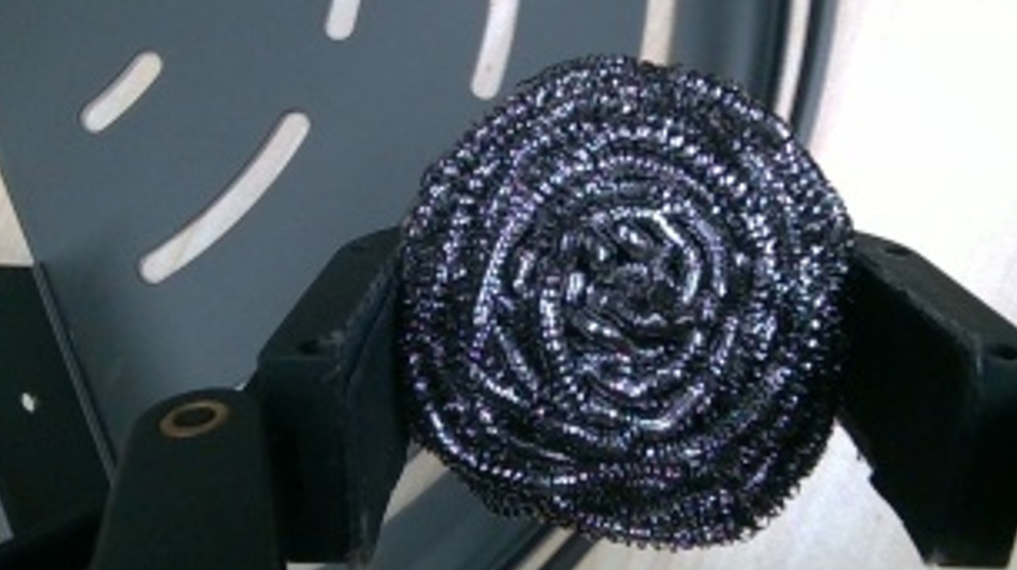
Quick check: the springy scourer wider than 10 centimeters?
no
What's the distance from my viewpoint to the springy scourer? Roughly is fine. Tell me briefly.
Roughly 8 centimeters.
